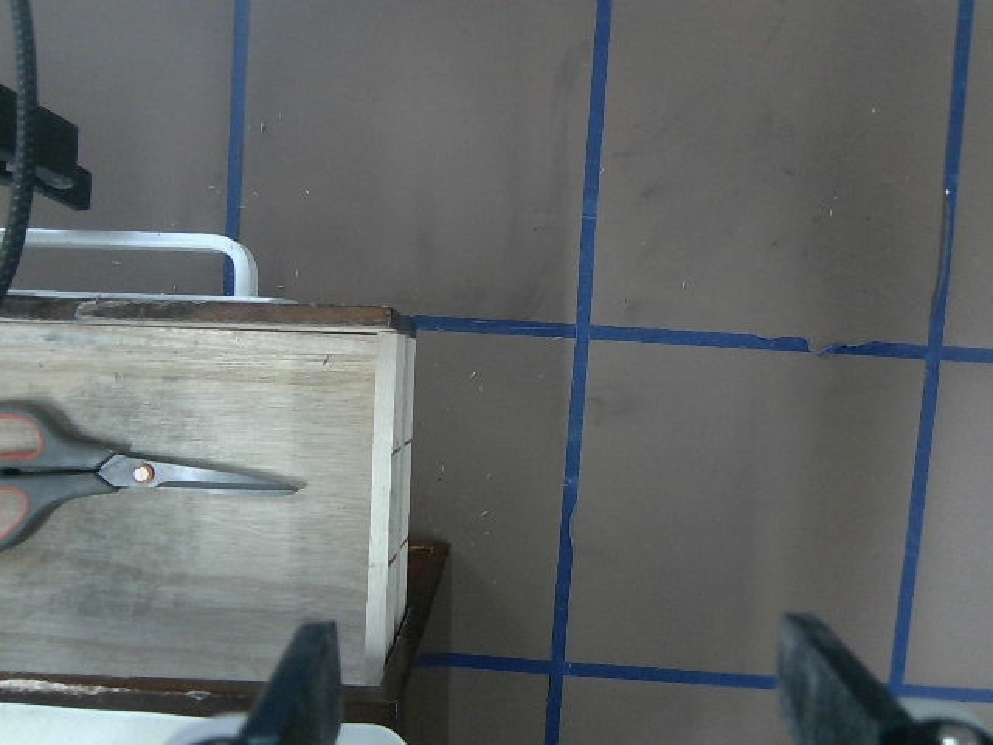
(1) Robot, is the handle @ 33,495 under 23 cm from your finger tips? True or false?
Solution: False.
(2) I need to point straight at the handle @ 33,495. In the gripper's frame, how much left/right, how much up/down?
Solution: It's 25.8 cm to the left and 2.8 cm down.
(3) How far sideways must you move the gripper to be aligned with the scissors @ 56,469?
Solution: Estimate: 24.6 cm to the left.
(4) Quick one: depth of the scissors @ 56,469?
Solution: Maybe 37.7 cm.
